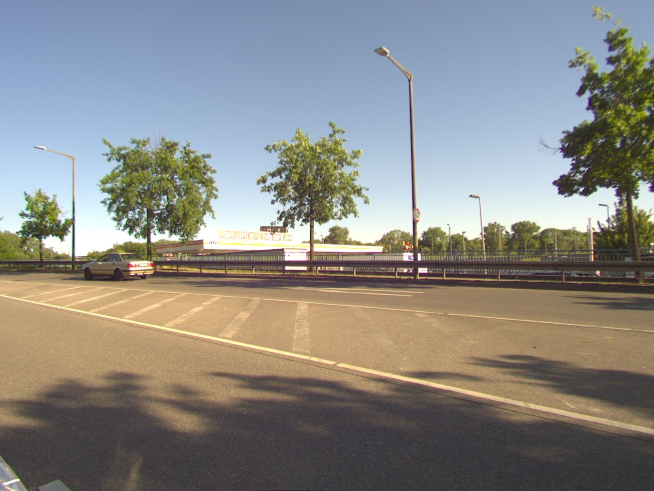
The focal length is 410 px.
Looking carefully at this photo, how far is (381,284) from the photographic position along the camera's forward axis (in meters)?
16.8

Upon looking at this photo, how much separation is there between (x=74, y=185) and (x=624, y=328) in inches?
1309

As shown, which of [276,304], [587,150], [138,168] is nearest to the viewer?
[276,304]

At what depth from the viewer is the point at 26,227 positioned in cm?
3185

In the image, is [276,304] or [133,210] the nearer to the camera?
[276,304]

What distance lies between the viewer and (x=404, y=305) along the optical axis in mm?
10356

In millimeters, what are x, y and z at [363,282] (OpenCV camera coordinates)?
(1507, 1534, 17312)

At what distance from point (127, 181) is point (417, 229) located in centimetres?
1710

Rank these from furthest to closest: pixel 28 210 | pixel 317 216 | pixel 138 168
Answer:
pixel 28 210
pixel 138 168
pixel 317 216

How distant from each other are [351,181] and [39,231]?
2746 centimetres

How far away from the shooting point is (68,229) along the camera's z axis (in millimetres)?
32198

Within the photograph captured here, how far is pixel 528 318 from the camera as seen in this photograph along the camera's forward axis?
28.0 feet

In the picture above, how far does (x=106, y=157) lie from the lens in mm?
25520

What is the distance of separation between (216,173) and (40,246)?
54.7 ft

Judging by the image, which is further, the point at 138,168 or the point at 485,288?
the point at 138,168

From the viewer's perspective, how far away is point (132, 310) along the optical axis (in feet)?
33.0

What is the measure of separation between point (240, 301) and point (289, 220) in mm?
11002

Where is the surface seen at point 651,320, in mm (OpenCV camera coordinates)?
(6059, 1374, 8058)

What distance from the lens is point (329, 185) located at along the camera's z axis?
1893 centimetres

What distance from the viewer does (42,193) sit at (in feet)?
107

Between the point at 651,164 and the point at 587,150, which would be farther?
the point at 651,164

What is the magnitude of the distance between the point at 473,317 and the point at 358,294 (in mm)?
4825

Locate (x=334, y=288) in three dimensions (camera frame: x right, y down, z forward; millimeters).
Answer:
(273, 1558, 15268)
